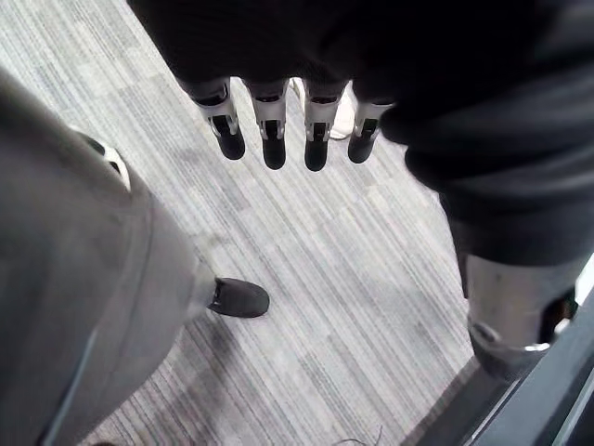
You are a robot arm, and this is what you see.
Query: Looking at this photo, is the spot at pixel (369, 295) farther from the camera than the spot at pixel (473, 281)?
Result: Yes.
